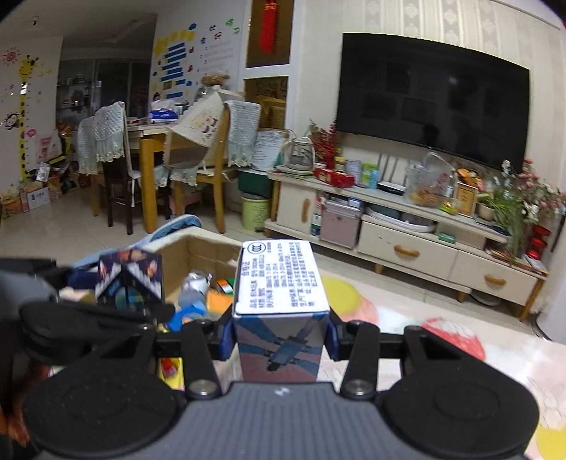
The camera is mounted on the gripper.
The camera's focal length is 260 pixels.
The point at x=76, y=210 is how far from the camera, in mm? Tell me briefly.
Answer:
The distance between the lens and the point at x=76, y=210 is 1867 millimeters.
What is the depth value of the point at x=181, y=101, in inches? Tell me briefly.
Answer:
In camera coordinates, the point at x=181, y=101 has a depth of 76 inches.
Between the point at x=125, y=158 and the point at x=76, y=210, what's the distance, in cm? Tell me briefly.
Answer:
distance from the point at x=125, y=158 to the point at x=76, y=210 is roughly 119 centimeters
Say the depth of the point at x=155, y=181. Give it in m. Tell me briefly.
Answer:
The camera sees the point at x=155, y=181 at a depth of 1.48 meters.
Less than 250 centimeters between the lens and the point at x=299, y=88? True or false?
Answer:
True
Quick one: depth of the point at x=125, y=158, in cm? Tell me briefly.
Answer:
The camera is separated from the point at x=125, y=158 by 125 centimeters.
